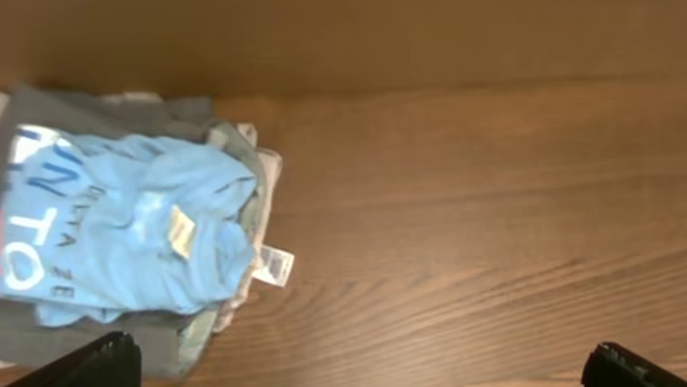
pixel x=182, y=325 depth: 41 cm
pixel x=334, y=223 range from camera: 54 cm
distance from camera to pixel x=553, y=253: 54 cm
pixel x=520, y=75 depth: 62 cm
